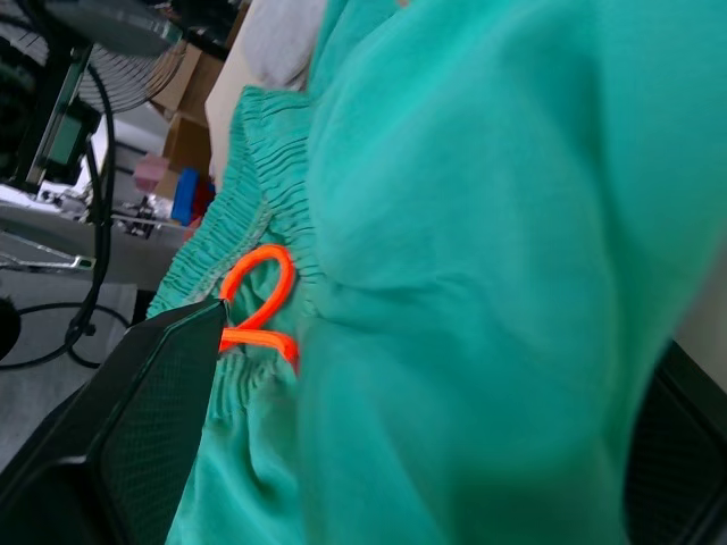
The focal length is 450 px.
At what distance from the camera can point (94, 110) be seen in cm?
19.9

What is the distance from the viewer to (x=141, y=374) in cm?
6.5

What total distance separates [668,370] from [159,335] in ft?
0.264

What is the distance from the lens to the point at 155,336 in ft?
0.242

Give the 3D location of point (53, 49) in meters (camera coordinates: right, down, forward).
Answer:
(-0.130, -0.093, 0.184)

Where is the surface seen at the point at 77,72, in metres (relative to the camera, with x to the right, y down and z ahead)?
(-0.127, -0.088, 0.194)

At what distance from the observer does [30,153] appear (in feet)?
0.593

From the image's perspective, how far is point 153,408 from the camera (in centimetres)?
6.7

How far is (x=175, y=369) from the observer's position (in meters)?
0.074

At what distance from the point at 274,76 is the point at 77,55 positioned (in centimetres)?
17.3

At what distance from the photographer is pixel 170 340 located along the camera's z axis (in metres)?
0.074

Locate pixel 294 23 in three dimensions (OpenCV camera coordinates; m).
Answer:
(-0.053, -0.187, 0.334)

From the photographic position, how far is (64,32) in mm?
185

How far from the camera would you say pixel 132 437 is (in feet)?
0.199
